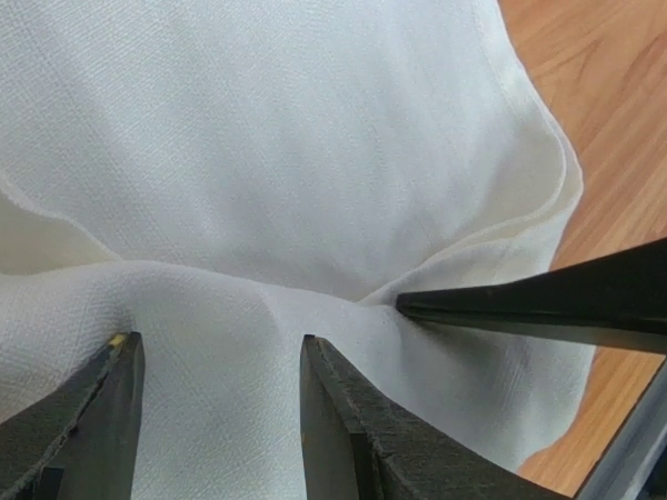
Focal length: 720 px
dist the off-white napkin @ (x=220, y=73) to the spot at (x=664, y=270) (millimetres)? About 110 millimetres apart.
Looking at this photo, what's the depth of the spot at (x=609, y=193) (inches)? It's roughly 13.9 inches from the lens.
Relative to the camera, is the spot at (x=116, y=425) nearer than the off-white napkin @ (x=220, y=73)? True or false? True
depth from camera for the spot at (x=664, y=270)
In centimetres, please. It's roughly 16.2 centimetres from the lens.
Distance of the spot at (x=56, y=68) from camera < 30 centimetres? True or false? True
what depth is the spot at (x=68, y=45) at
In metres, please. I'd say 0.149 metres.
